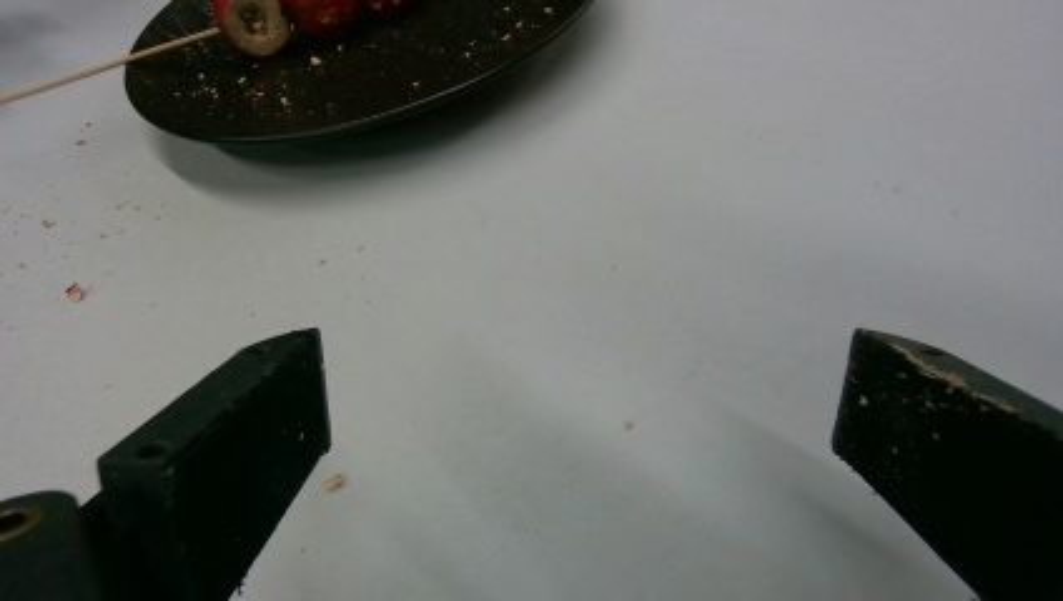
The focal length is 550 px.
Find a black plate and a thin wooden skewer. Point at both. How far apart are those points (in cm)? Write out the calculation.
Black plate: at (337, 86), depth ≈ 20.7 cm
Thin wooden skewer: at (211, 31), depth ≈ 23.6 cm
Difference across the image ≈ 7.4 cm
Depth difference = 23.6 − 20.7 = 2.9 cm
Total distance = √(difference across the image² + depth difference²) = √(7.4² + 2.9²) = 7.9 cm
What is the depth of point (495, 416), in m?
0.13
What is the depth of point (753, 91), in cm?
18.9
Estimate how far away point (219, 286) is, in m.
0.17
